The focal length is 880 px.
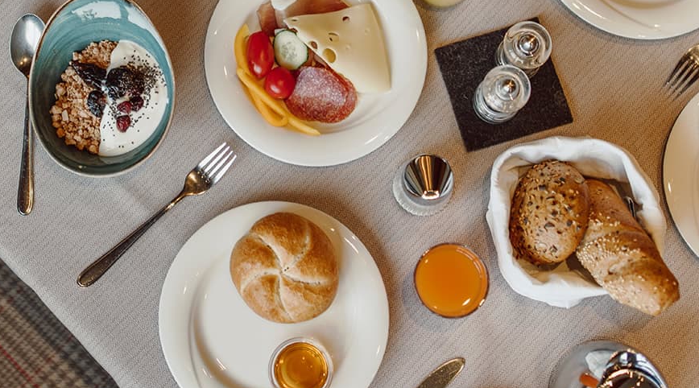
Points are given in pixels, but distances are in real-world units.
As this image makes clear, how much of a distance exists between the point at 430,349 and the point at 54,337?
70cm

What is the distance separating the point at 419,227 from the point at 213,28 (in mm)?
376

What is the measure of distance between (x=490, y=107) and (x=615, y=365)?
1.13 ft

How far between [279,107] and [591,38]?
435 millimetres

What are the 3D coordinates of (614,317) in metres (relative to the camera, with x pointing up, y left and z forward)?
(-0.16, -0.34, 1.21)

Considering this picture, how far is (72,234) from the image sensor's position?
1126mm

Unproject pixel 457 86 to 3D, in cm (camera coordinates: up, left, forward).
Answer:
(15, -14, 119)

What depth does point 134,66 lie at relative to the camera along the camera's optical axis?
3.70 ft

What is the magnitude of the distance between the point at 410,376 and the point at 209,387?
257 mm

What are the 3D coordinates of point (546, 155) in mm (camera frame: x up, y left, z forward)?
(51, -247, 1147)

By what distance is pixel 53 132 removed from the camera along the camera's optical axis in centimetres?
109

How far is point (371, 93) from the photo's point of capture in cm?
116

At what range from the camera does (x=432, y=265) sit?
1.16 m

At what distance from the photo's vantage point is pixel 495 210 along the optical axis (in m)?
1.13

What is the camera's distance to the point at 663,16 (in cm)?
120

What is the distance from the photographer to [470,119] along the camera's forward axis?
3.90 feet

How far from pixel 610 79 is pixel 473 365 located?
42 centimetres

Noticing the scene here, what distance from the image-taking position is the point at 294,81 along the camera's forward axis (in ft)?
3.76
